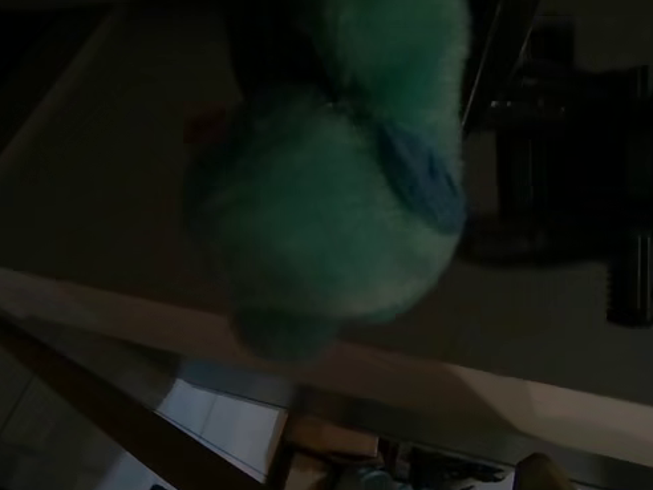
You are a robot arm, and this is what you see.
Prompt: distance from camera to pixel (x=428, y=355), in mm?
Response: 394 millimeters

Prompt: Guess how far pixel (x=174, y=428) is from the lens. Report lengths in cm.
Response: 56.9 centimeters

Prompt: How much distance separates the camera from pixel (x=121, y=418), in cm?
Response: 57.3 centimeters

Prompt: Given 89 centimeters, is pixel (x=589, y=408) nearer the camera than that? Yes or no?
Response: Yes

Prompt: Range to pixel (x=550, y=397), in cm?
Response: 38.3 centimeters

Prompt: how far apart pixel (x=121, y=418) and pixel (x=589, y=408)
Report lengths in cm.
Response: 46.7 centimeters

